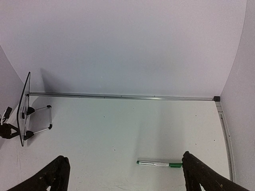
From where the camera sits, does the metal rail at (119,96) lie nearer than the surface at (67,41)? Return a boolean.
false
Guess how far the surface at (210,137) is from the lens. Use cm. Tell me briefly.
The z-distance from the camera to the surface at (210,137) is 40.2 centimeters.
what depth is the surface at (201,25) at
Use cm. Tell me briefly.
Looking through the camera, the surface at (201,25) is about 34.3 centimeters away.
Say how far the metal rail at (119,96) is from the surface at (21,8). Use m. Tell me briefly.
The metal rail at (119,96) and the surface at (21,8) are 0.622 meters apart.
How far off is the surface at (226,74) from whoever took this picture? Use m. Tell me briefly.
The estimated depth of the surface at (226,74) from the camera is 0.441 meters.
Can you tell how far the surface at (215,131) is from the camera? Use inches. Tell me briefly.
The estimated depth of the surface at (215,131) from the camera is 16.2 inches.
